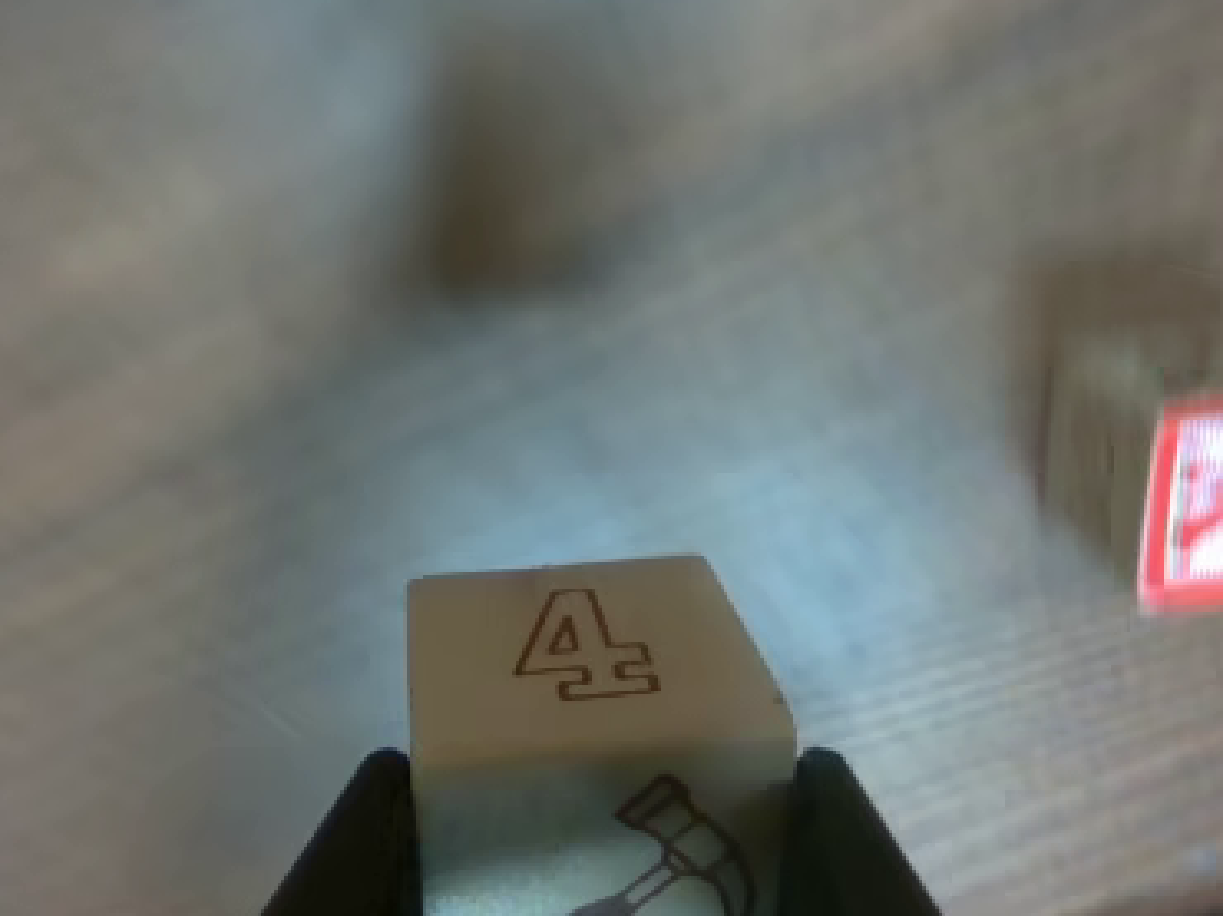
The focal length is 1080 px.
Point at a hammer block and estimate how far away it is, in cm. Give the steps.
Position in the image: (599, 709)
Opposite edges: (418, 803), (791, 776)
Apparent span = √((791 - 418)² + (803 - 776)²) = 374 px
True span ≈ 3.0 cm
Depth = focal length · true span / apparent span = 1080 · 3.0 / 374 = 8.7 cm
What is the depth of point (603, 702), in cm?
8.9
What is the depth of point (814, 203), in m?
0.159
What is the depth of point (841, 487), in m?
0.177
